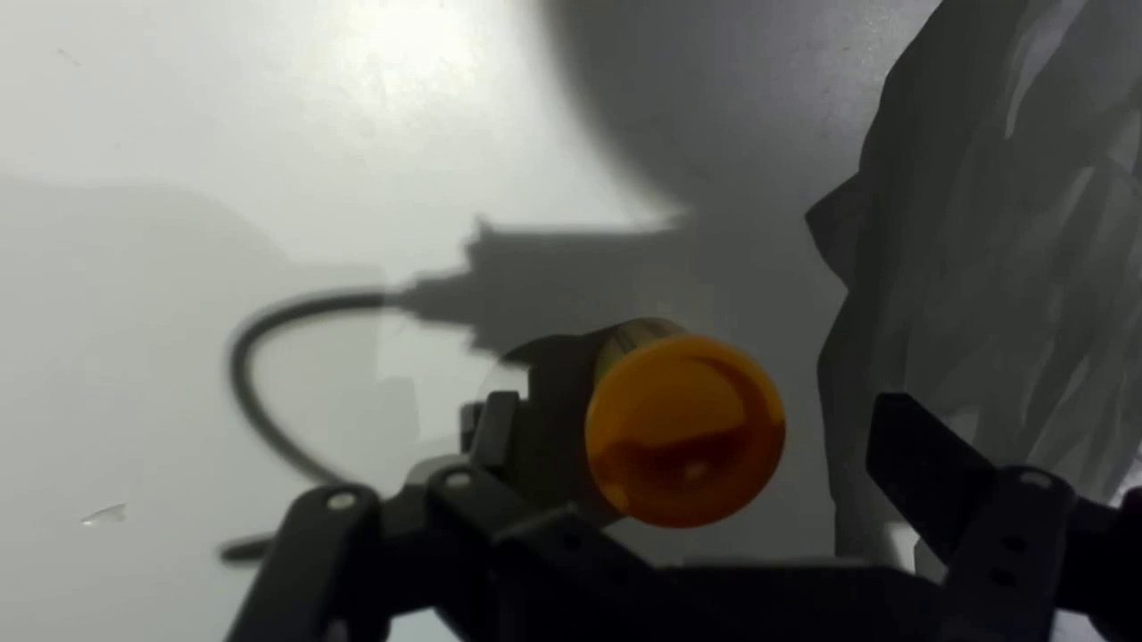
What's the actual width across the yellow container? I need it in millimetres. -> 51
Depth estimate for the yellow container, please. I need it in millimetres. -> 169
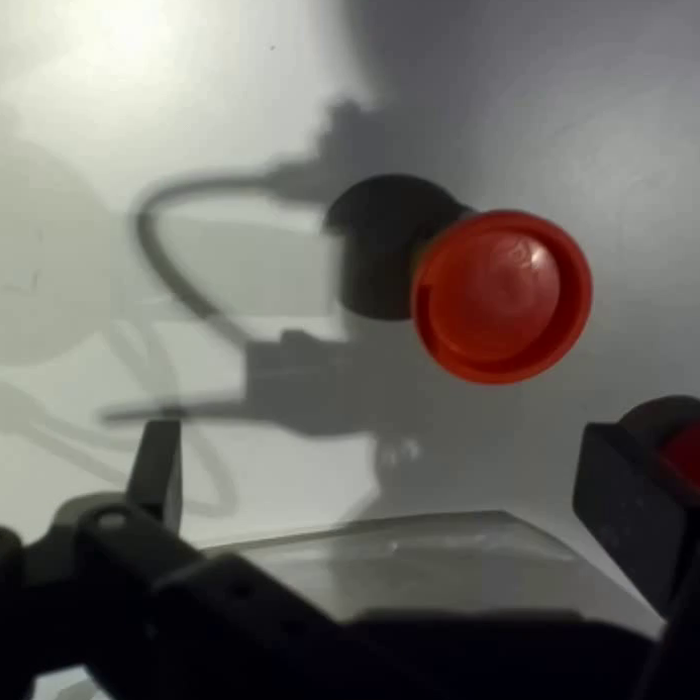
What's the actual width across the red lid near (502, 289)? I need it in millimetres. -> 50
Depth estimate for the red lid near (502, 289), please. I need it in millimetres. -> 217
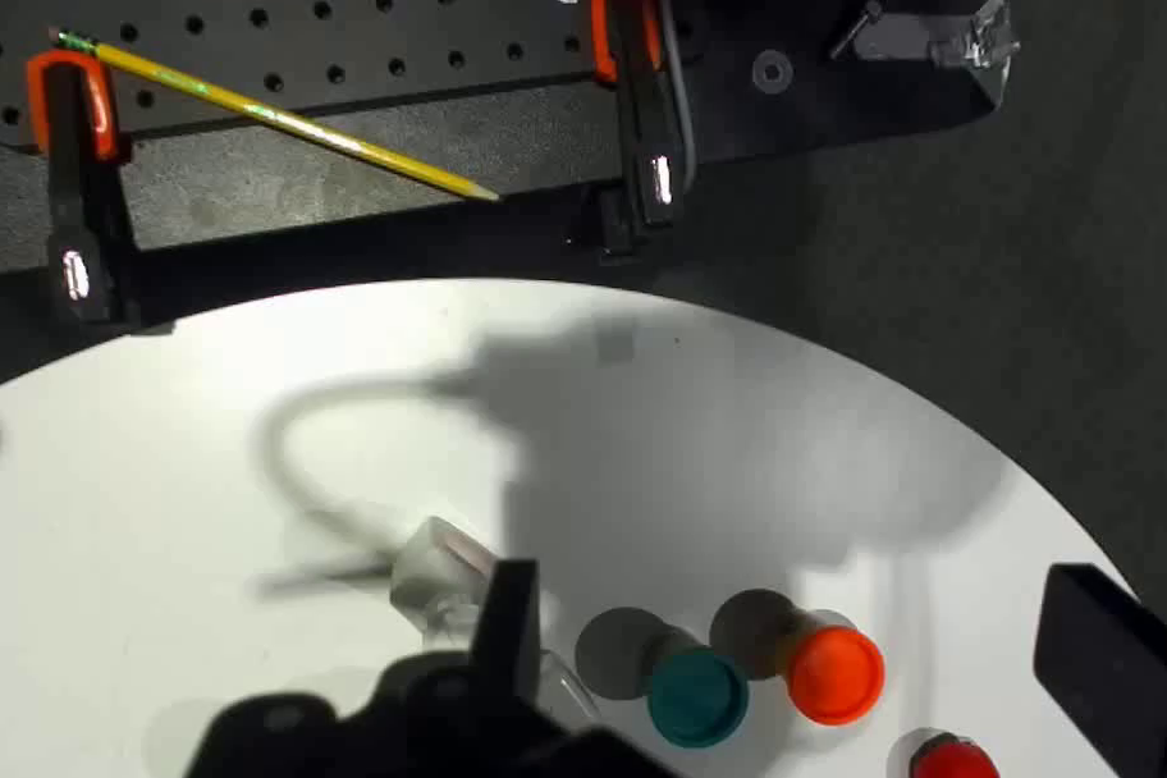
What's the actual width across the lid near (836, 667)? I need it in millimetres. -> 49
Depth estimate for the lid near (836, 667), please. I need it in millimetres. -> 470
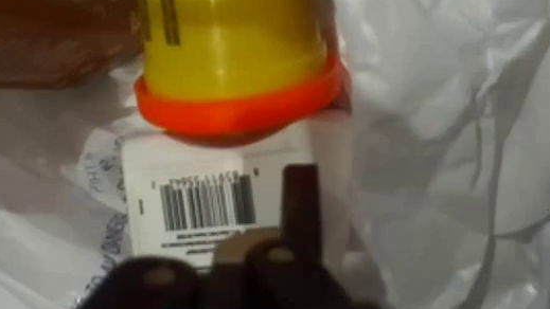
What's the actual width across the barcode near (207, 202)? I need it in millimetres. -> 13
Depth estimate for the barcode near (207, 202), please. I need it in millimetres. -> 189
